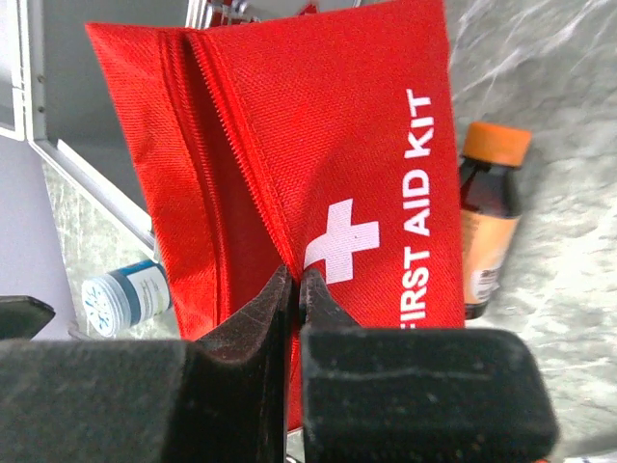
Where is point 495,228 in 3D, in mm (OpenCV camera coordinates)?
(84, 0, 178)

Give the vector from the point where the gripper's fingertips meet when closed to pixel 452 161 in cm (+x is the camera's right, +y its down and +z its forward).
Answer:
(6.0, -4.5, 0.8)

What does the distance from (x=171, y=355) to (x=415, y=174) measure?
135 mm

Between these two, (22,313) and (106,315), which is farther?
(106,315)

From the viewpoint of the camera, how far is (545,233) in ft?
0.661

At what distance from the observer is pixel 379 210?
0.150 metres

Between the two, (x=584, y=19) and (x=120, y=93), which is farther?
(x=584, y=19)

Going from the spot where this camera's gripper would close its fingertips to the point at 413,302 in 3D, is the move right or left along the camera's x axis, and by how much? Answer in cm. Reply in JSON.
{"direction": "right", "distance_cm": 4.6}

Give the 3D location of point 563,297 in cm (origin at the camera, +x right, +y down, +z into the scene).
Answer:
(13.4, 3.7, 20.3)

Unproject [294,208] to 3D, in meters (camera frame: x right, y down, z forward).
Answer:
(-0.007, -0.007, 0.128)

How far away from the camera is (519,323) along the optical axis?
22.0 cm

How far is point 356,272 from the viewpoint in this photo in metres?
0.152

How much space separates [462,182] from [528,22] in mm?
84

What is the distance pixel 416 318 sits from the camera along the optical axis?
6.65 inches

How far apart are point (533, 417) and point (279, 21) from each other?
13.6 cm

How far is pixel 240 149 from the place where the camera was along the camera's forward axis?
0.123 m

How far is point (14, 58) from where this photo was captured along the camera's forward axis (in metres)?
0.242

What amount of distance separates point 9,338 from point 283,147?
149mm

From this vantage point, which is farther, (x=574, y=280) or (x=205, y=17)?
(x=574, y=280)

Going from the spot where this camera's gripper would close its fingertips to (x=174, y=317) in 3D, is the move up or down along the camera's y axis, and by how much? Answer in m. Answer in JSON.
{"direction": "down", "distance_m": 0.087}

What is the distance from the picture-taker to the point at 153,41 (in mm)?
122

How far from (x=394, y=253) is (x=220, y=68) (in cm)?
9.6

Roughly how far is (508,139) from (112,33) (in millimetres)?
164

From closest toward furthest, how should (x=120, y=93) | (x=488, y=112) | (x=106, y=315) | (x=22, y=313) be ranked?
(x=120, y=93) → (x=22, y=313) → (x=488, y=112) → (x=106, y=315)

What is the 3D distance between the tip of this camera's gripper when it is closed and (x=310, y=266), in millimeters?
11

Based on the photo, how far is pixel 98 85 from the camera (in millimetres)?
282

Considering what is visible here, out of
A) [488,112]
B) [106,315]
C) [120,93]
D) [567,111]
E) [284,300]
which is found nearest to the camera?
[284,300]
